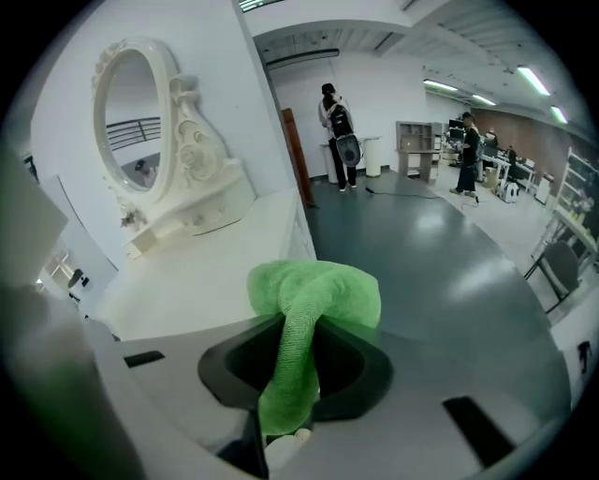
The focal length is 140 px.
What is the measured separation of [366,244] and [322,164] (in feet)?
6.957

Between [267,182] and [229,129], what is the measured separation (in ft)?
0.579

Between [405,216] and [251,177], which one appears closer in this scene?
[251,177]

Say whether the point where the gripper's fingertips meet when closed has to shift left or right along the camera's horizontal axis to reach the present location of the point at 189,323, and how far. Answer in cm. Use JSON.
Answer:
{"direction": "left", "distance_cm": 13.3}

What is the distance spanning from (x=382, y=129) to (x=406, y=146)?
2.039 ft

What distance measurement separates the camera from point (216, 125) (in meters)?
0.271

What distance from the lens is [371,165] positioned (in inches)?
90.07

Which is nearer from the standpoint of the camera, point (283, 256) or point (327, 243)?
point (283, 256)

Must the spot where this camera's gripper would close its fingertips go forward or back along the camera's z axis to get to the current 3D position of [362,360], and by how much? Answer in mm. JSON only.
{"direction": "back", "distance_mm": 58}

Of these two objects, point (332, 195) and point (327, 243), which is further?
point (332, 195)

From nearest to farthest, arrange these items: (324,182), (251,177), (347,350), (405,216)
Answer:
1. (347,350)
2. (251,177)
3. (405,216)
4. (324,182)

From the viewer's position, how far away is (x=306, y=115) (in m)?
2.025

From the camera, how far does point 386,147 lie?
2.350m

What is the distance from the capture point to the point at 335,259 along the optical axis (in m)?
1.130

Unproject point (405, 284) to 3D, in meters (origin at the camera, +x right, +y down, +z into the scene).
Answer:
(0.721, 0.270, 0.815)

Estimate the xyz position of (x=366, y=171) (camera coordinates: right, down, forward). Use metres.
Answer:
(1.300, -1.440, 2.434)

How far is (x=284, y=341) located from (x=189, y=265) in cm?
25.2

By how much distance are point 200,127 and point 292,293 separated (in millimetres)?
432

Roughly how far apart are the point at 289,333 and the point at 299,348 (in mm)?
13

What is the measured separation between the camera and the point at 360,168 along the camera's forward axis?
2594 millimetres

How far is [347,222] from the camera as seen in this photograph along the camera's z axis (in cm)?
146.7

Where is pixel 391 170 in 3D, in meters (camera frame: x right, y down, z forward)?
(2.025, -1.647, 2.590)

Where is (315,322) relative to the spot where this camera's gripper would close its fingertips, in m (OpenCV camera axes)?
(0.018, 0.002, -0.014)

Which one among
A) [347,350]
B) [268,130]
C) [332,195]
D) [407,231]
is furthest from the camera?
[332,195]

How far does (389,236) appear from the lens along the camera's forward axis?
46.34 inches

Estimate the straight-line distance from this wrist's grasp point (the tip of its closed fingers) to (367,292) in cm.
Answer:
6.6

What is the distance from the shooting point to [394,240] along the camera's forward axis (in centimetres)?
112.8
